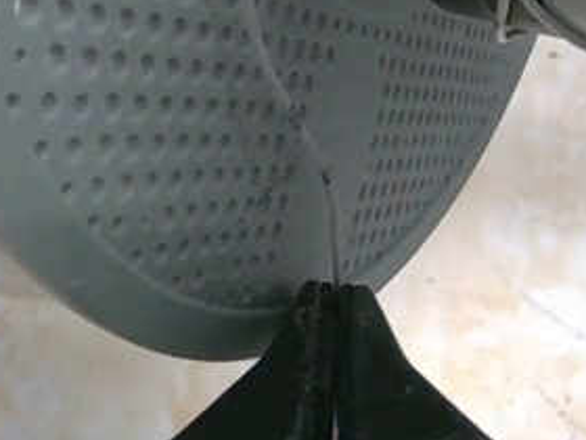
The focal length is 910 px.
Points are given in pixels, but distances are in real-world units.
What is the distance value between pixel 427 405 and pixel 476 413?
29.8cm

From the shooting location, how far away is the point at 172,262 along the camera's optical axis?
11.9cm

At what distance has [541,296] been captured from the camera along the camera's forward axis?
411 mm

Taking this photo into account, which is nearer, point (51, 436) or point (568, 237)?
point (51, 436)

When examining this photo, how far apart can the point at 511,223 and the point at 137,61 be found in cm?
34.4

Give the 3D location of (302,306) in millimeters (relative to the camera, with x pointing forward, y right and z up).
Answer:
(132, 2, -13)

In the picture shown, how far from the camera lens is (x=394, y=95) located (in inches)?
6.06

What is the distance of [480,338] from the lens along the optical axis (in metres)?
0.395

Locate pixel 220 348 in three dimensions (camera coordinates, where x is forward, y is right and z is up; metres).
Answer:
(0.133, -0.010, -0.019)

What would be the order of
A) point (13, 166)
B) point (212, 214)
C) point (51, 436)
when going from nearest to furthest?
point (13, 166)
point (212, 214)
point (51, 436)

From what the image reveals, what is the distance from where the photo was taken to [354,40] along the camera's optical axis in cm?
13.9

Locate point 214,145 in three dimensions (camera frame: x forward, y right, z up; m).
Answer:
(0.120, -0.010, 0.010)

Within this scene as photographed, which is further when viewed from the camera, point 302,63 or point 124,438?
point 124,438

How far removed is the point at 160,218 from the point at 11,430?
251mm

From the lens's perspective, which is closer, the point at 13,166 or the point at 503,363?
the point at 13,166

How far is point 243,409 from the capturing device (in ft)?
0.307

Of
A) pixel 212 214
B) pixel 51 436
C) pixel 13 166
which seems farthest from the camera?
pixel 51 436

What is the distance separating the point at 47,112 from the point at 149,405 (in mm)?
270

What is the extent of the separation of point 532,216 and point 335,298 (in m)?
0.313

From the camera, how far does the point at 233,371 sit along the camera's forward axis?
36.5 centimetres

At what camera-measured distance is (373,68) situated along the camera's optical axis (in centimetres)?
14.6

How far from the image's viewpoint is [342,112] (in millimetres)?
143

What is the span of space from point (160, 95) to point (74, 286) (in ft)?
0.080
